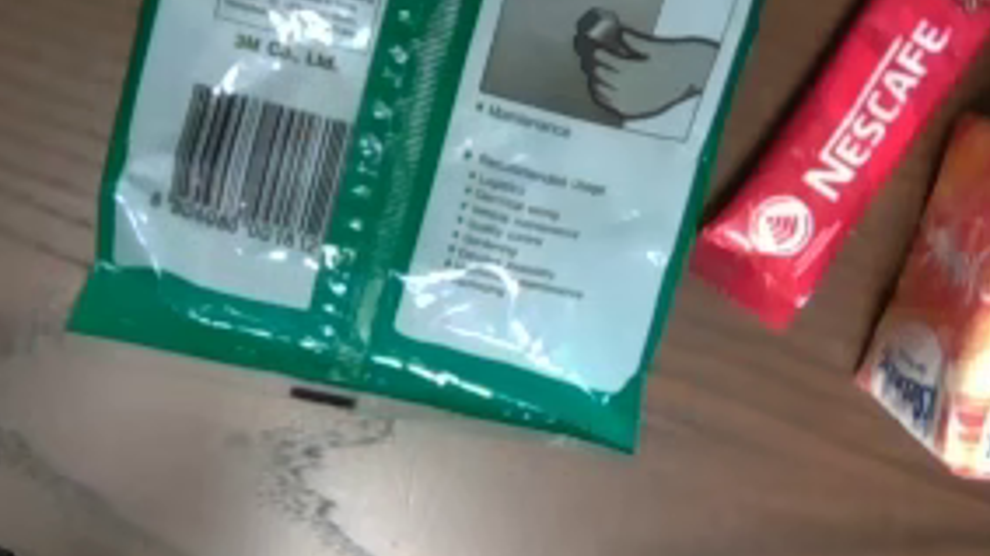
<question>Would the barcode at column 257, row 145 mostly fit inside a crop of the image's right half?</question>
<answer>No.</answer>
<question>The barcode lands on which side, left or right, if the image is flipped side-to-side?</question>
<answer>Right.</answer>
